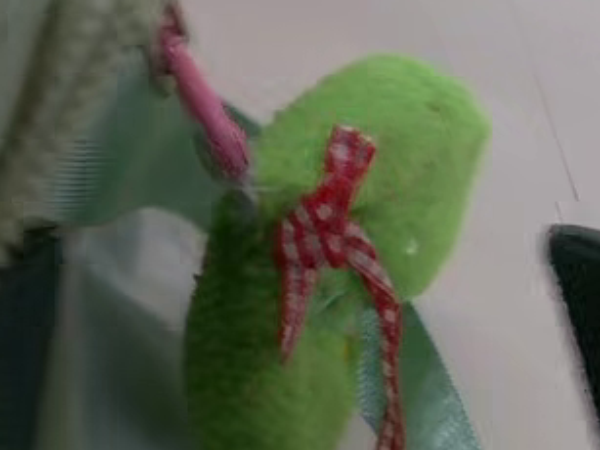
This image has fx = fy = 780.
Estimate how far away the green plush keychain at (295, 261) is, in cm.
11.5
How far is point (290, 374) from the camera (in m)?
0.11
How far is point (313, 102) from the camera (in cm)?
11.0
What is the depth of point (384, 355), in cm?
11.7
